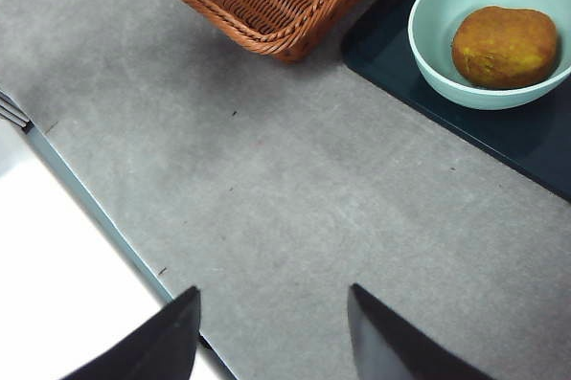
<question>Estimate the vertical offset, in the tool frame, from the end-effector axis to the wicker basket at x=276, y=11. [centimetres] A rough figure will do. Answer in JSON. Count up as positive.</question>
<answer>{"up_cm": 9}</answer>
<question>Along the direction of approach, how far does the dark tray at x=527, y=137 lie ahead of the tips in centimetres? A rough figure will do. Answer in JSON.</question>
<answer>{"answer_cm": 21}</answer>
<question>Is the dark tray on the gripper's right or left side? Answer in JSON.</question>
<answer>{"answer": "right"}</answer>
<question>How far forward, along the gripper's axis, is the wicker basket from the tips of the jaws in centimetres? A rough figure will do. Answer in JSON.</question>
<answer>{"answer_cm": 35}</answer>
